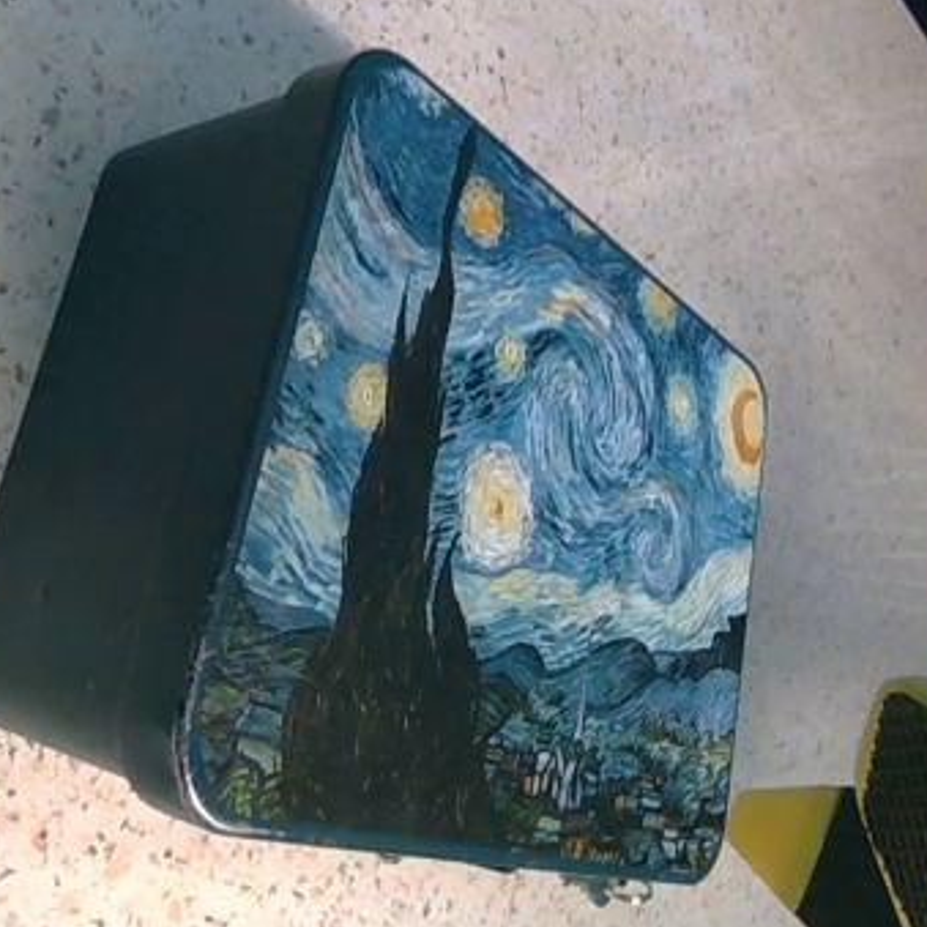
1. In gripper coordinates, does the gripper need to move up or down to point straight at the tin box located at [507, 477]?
down
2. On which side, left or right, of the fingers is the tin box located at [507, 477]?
right
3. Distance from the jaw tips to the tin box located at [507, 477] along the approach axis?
99 millimetres
